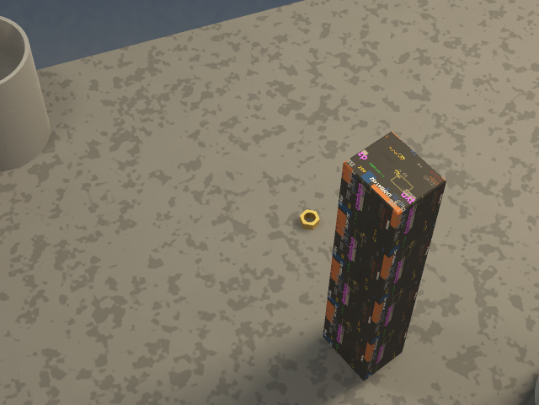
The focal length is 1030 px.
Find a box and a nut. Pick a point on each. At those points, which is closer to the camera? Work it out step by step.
Box: at (379, 251), depth: about 56.8 cm
Nut: at (312, 215), depth: about 76.4 cm
Compare the depths: 56.8 < 76.4
Answer: box
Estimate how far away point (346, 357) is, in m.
0.694
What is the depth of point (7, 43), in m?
0.772
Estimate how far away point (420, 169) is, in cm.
54.5
